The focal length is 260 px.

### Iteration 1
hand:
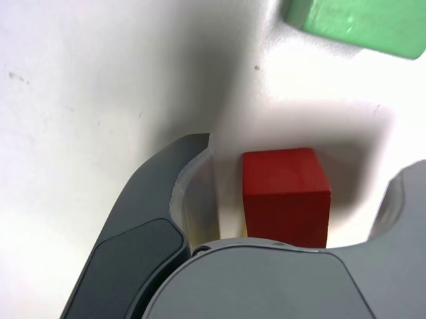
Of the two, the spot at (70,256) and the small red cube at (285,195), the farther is the spot at (70,256).
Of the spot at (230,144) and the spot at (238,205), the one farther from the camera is the spot at (238,205).
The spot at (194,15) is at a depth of 11.9 cm.

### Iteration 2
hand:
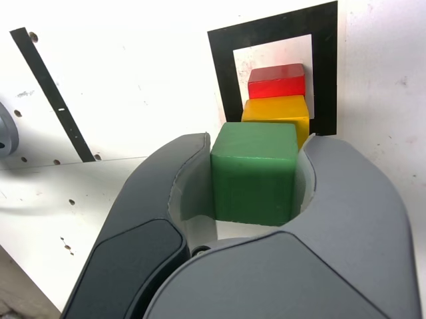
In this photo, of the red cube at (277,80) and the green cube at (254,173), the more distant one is the red cube.
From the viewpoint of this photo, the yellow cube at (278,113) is 16.1 cm away.
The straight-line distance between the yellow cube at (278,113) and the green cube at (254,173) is 6.2 cm.
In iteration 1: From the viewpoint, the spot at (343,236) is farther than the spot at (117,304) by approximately 12.4 cm.
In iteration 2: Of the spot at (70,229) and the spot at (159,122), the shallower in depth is the spot at (159,122).
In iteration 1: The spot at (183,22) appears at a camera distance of 12.0 cm.
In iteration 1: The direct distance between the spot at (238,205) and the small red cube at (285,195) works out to 6.2 cm.
